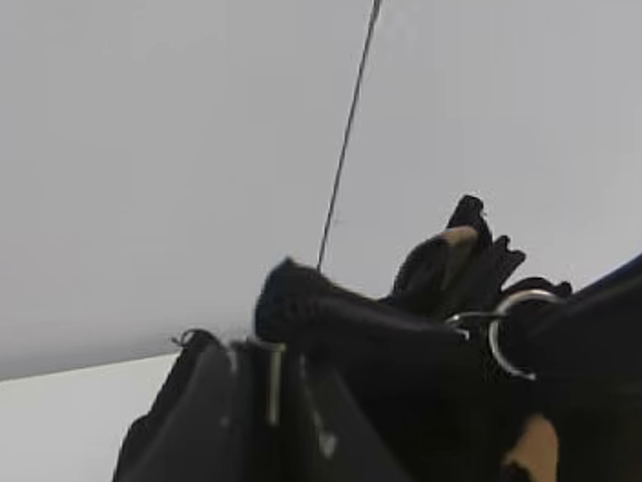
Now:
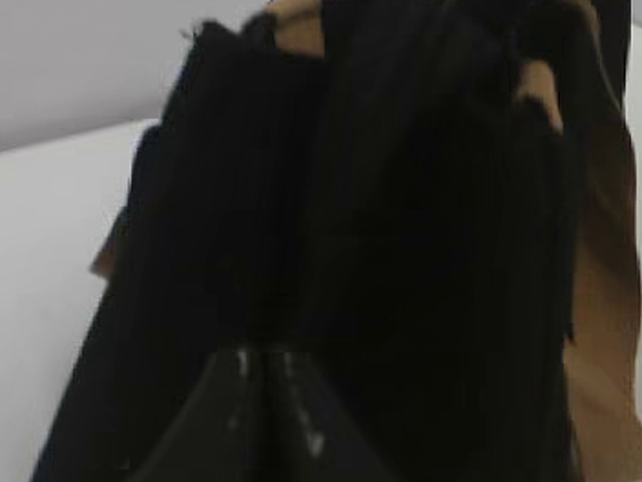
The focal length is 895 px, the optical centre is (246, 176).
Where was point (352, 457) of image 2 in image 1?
on the gripper
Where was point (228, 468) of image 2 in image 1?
on the gripper
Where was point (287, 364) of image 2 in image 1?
on the gripper
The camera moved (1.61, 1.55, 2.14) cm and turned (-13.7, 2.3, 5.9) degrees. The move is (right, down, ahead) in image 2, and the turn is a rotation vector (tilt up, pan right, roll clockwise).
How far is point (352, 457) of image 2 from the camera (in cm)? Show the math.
In image 1: it moves with the camera, so can't triangulate
Depth ≈ 8.9 cm
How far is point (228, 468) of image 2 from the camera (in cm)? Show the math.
In image 1: it moves with the camera, so can't triangulate
Depth ≈ 8.7 cm
